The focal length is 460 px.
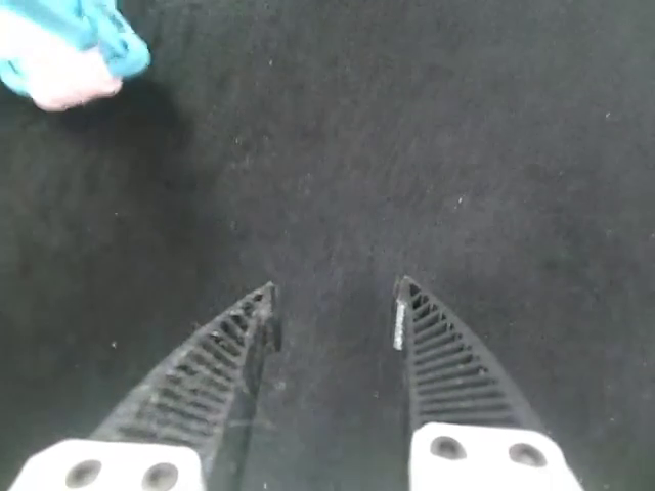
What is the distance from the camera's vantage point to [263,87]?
0.603 ft

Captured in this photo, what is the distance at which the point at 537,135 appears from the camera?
18.7 centimetres

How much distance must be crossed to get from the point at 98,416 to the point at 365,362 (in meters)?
0.096

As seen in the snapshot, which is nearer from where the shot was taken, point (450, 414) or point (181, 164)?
point (450, 414)

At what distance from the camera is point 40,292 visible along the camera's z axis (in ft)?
0.542

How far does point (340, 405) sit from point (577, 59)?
17.0 cm

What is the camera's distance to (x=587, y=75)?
0.193m

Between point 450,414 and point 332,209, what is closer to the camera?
point 450,414

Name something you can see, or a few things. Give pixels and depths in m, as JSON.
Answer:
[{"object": "tabletop", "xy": [491, 123], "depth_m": 0.187}]

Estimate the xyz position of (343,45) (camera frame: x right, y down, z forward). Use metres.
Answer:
(0.009, -0.079, 0.189)

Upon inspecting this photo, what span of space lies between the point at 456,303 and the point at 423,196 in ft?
0.143

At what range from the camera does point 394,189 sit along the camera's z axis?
0.182m

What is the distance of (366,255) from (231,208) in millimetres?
54

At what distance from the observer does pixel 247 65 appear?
7.30 inches

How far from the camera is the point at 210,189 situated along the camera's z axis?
6.88 inches

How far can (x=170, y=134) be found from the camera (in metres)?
0.178

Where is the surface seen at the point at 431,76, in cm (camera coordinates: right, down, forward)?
(4.4, -6.6, 18.9)
